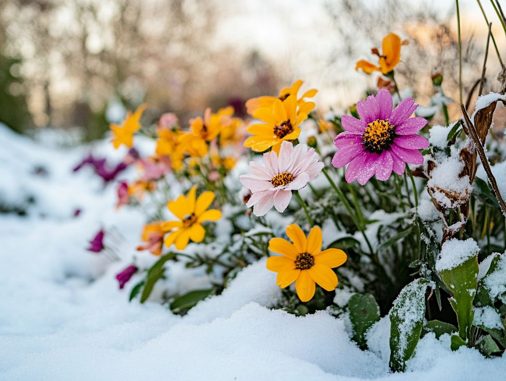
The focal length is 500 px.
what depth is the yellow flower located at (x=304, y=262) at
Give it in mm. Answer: 350 mm
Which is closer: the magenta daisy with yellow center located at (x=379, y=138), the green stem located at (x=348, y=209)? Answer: The magenta daisy with yellow center
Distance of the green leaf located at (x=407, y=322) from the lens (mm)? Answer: 322 mm
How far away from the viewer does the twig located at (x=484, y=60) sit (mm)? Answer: 312 mm
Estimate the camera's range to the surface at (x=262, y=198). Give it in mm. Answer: 330 mm
